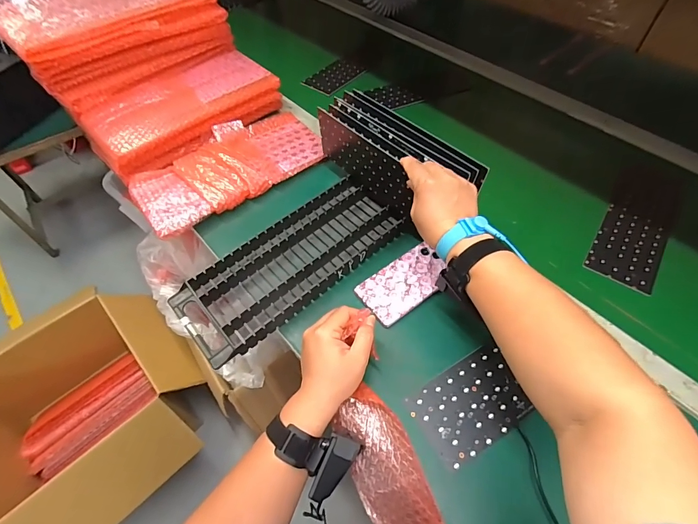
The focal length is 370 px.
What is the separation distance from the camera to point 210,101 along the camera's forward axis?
0.694m

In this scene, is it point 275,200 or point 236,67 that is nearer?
point 275,200

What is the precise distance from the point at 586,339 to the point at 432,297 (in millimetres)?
243

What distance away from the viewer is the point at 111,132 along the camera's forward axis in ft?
2.105

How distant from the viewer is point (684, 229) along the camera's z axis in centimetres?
116.1

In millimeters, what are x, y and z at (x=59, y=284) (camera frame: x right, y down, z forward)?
(-1242, 96, 1569)

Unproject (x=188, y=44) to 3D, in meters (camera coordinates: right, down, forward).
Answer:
(-0.316, -0.430, 0.722)

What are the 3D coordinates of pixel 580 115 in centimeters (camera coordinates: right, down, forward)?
(50.4, -32.0, 79.7)

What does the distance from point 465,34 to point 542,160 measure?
740mm

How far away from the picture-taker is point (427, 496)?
0.385 meters

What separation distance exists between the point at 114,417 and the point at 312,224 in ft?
3.063

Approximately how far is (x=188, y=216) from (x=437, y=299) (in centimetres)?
41.8

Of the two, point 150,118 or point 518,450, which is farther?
point 150,118

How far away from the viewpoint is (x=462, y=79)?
0.848 m

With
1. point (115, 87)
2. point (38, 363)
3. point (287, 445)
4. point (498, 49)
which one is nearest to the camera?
point (287, 445)

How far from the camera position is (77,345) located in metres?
1.121

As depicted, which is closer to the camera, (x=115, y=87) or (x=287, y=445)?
(x=287, y=445)

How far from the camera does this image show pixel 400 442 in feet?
1.359

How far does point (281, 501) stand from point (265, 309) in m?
0.238

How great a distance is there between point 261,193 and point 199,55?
0.354m

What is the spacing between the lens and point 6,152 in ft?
4.100

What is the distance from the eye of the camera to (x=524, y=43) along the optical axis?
1216 mm

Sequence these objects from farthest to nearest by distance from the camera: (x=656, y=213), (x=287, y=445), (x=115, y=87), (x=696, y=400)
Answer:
(x=115, y=87), (x=656, y=213), (x=696, y=400), (x=287, y=445)
